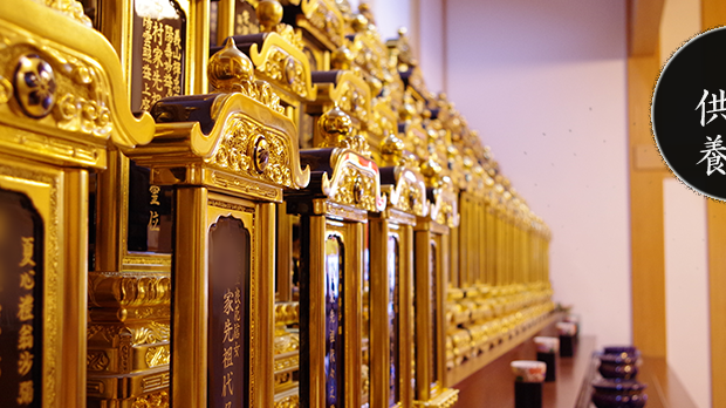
estimated depth of the gilded wooden frame @ (x=314, y=342): 110.4 cm.
depth reading for the carved gold roof ornament @ (x=227, y=135): 97.0 cm.
